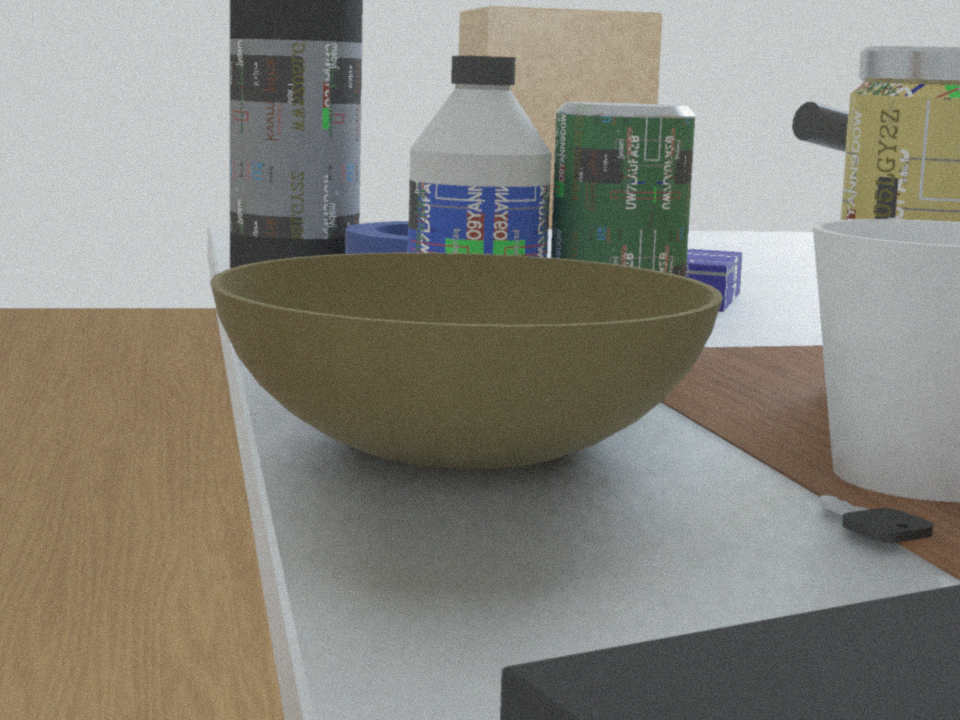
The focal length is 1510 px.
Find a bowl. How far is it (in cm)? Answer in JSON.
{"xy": [464, 368], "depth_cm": 47.0}
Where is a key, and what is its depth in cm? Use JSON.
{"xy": [879, 522], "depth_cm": 46.3}
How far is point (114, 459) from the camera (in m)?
3.097
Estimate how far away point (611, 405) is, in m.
0.499
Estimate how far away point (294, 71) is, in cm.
83.5
